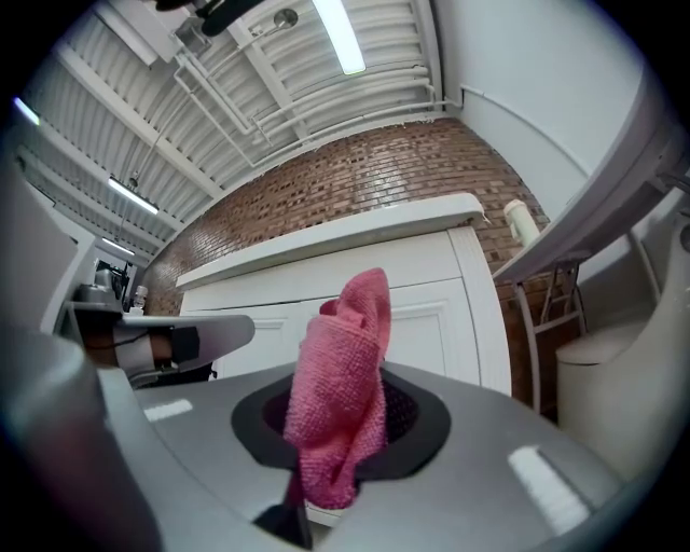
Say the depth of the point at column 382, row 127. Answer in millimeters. Roughly 1354 mm from the viewpoint.
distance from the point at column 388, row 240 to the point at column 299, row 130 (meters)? Looks like 2.132 m.
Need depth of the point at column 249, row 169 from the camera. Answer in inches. It's about 73.9 in away.
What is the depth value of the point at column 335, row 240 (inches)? The camera is 11.7 in from the point at column 335, row 240.
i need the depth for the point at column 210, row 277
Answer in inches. Around 16.5 in.
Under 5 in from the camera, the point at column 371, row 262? no
